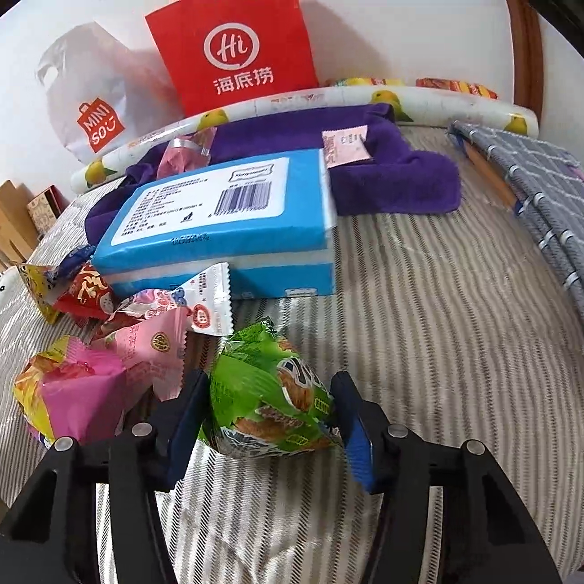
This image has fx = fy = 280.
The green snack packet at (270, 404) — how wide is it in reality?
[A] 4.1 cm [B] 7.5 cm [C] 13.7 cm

[A] 4.1 cm

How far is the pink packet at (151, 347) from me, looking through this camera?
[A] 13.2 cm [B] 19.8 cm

[A] 13.2 cm

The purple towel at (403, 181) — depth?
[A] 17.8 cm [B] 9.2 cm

[A] 17.8 cm

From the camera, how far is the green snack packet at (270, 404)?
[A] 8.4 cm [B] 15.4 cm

[A] 8.4 cm

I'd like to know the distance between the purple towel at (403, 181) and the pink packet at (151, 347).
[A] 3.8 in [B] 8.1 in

[B] 8.1 in

